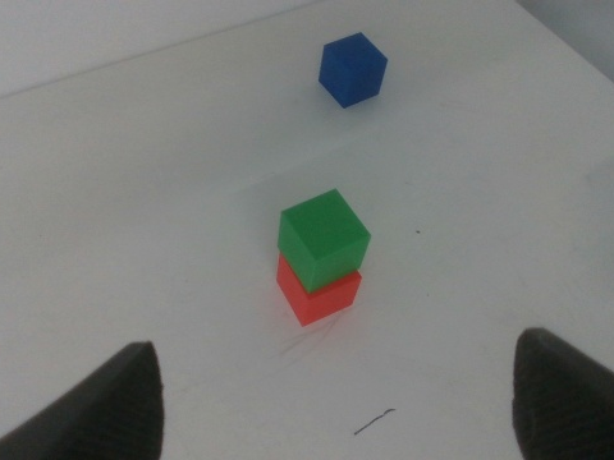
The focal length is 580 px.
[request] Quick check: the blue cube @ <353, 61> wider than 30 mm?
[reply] Yes
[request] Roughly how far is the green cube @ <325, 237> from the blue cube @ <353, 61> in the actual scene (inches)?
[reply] 10.3 in
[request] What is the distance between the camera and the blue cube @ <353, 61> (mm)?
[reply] 620 mm
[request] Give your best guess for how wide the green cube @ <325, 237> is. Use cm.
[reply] 6.7 cm
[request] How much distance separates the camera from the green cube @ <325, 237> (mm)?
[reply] 437 mm
